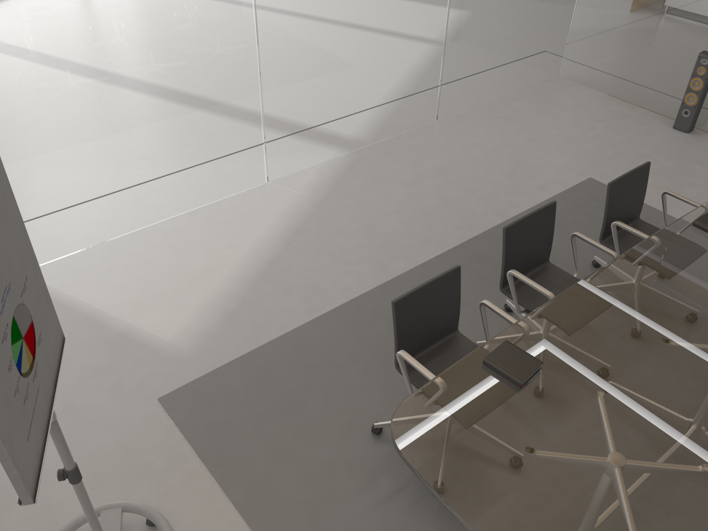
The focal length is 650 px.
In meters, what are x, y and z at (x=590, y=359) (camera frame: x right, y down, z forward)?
(0.97, 0.39, 2.66)

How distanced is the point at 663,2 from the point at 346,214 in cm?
364

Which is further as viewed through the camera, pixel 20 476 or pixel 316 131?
pixel 316 131

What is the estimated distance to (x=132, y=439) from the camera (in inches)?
125

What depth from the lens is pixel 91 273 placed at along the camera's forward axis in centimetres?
419

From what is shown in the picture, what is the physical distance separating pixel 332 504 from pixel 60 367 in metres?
1.38

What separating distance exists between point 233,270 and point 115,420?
4.27 ft

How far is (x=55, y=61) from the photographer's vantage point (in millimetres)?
3674

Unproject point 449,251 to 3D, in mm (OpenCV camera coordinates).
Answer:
(655, -97, 4439)

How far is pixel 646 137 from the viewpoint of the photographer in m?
5.87

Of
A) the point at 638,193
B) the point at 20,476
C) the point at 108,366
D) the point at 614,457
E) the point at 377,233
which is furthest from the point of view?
the point at 377,233

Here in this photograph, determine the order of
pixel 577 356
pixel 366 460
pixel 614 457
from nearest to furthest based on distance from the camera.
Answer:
pixel 614 457, pixel 577 356, pixel 366 460

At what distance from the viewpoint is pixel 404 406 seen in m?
2.44

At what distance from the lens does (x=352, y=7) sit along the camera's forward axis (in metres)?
4.81

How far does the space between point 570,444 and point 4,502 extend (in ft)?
8.04

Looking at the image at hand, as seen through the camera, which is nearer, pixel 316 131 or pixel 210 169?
pixel 210 169

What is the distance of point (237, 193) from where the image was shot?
4.98 meters

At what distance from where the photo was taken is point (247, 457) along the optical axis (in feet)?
10.1

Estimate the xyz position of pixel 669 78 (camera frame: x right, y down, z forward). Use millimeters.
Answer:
(2956, -1758, 6074)

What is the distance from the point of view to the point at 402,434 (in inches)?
92.1

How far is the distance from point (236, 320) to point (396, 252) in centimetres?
121

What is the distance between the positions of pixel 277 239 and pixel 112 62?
5.01 feet

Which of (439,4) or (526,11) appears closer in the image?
(439,4)
